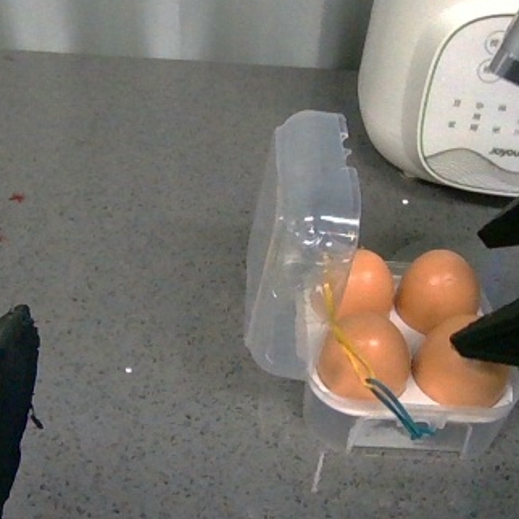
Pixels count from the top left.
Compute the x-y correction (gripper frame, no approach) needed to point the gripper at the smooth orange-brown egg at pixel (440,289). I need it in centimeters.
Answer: 9.0 cm right, 13.0 cm down
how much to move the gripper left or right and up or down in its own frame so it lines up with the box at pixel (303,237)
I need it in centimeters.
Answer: 1.5 cm right, 6.6 cm down
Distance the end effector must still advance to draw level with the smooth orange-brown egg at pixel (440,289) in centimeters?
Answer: about 17.4 cm
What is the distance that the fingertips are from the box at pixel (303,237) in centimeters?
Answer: about 14.2 cm
